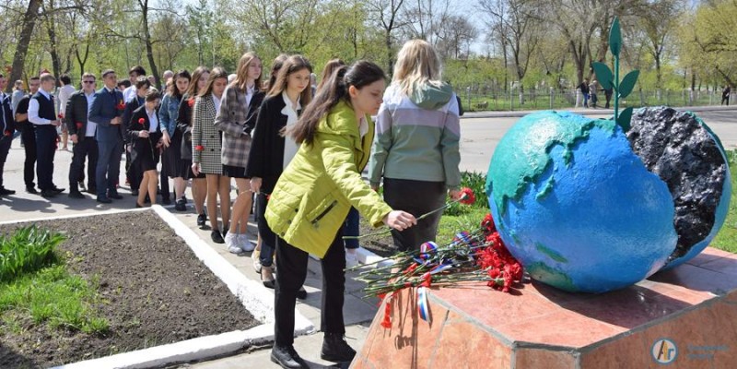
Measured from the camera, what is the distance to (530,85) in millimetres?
44844

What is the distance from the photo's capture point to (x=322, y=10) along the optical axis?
27.2 metres

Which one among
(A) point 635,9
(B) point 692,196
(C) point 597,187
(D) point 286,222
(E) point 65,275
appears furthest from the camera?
(A) point 635,9

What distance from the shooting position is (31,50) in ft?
81.5

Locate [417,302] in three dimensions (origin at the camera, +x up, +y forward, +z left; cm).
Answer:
(-54, 293, -23)

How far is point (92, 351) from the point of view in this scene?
3938 millimetres

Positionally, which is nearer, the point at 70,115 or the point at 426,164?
the point at 426,164

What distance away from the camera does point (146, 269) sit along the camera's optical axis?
5570 mm

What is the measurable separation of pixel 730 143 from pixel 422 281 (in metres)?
17.4

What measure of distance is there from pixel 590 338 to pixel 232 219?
434 cm

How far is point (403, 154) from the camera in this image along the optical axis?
166 inches

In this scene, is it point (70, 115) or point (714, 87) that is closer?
point (70, 115)

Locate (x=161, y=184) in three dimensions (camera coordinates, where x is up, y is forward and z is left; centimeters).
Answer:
(-1, 921, 301)

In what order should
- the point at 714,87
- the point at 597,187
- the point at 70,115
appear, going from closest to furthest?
the point at 597,187 < the point at 70,115 < the point at 714,87

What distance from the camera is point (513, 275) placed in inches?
117

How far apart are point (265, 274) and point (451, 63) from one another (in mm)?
45331

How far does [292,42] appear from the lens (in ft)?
80.2

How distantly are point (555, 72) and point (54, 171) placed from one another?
48.0 metres

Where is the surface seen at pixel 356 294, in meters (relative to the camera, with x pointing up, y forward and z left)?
(-0.88, 5.07, 0.10)

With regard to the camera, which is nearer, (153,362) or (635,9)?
(153,362)

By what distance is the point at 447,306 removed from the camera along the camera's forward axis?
9.07ft

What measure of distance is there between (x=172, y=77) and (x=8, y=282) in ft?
13.5

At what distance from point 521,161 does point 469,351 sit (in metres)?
0.83
